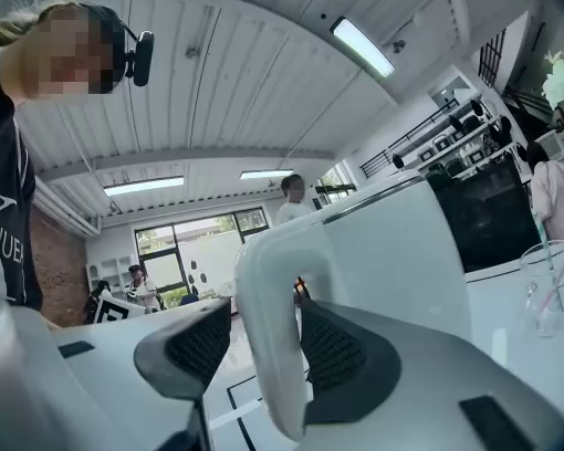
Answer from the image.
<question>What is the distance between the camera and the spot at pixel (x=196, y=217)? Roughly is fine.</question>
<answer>The estimated depth of the spot at pixel (x=196, y=217) from the camera is 399 centimeters.</answer>
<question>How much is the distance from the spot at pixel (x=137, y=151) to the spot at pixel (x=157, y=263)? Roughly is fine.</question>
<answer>The spot at pixel (x=157, y=263) lies at a distance from the spot at pixel (x=137, y=151) of about 274 centimeters.</answer>
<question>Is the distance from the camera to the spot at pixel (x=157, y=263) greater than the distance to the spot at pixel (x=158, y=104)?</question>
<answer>yes</answer>
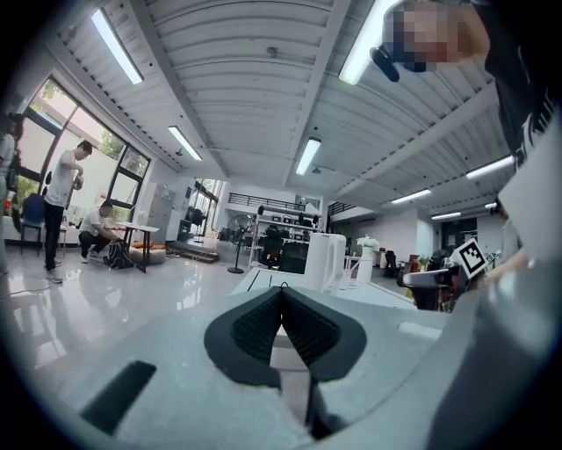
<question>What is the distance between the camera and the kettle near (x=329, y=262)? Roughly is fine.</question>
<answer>The estimated depth of the kettle near (x=329, y=262) from the camera is 42 centimeters.</answer>
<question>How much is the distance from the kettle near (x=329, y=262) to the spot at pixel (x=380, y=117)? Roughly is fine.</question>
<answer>The spot at pixel (x=380, y=117) lies at a distance from the kettle near (x=329, y=262) of about 238 centimeters.</answer>
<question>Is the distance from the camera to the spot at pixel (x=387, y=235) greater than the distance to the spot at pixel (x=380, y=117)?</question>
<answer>yes</answer>
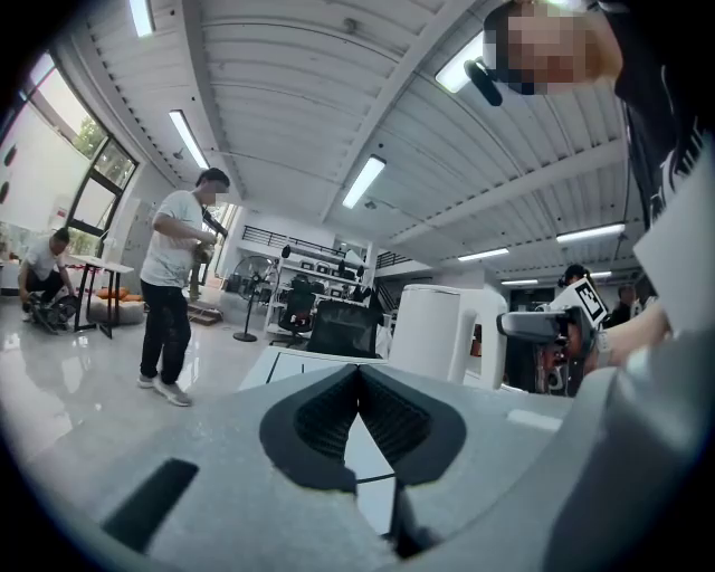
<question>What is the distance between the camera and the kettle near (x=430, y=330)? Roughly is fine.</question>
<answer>The estimated depth of the kettle near (x=430, y=330) from the camera is 24 centimeters.</answer>
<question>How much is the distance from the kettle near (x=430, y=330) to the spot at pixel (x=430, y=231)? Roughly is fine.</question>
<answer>The spot at pixel (x=430, y=231) lies at a distance from the kettle near (x=430, y=330) of about 389 centimeters.</answer>
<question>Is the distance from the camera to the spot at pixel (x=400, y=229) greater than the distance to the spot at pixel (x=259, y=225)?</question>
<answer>no</answer>
